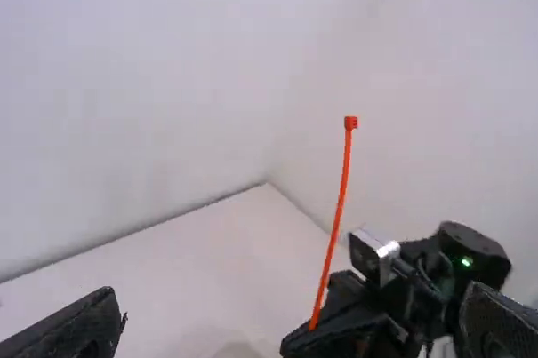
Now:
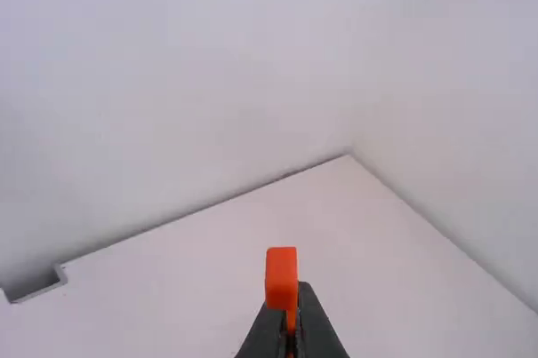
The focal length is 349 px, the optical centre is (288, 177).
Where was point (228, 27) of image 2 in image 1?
[189, 64]
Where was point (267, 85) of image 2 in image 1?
[211, 116]
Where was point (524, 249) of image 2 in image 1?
hidden
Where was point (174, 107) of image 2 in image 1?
[132, 131]
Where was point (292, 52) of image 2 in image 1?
[235, 89]
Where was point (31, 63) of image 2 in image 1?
[15, 80]
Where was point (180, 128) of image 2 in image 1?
[133, 150]
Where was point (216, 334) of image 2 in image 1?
[163, 348]
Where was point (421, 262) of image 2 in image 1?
hidden
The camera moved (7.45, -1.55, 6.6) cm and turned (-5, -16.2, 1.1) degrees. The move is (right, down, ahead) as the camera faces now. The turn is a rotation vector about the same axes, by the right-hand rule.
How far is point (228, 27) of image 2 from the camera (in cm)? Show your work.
Same point in image 1: (189, 64)
Lens distortion: small
With the camera's turn undone = (189, 64) rotated by (5, 16.2, -1.1) degrees = (286, 35)
Parallax in x = 286 - 228 = 58 px
Pixels from centre = 286 - 288 = -2 px
Depth = (focal length * move right - pixels from centre * move ahead) / parallax = (349 * 7.45 - (-2) * 6.6) / 58 = (2600.05 - (-13.2)) / 58 = 2613.25 / 58 = 45.1 cm
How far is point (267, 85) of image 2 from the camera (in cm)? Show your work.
Same point in image 1: (211, 116)
Lens distortion: small
With the camera's turn undone = (211, 116) rotated by (5, 16.2, -1.1) degrees = (309, 86)
Parallax in x = 309 - 267 = 42 px
Pixels from centre = 309 - 288 = 21 px
Depth = (focal length * move right - pixels from centre * move ahead) / parallax = (349 * 7.45 - 21 * 6.6) / 42 = (2600.05 - 138.6) / 42 = 2461.45 / 42 = 58.6 cm
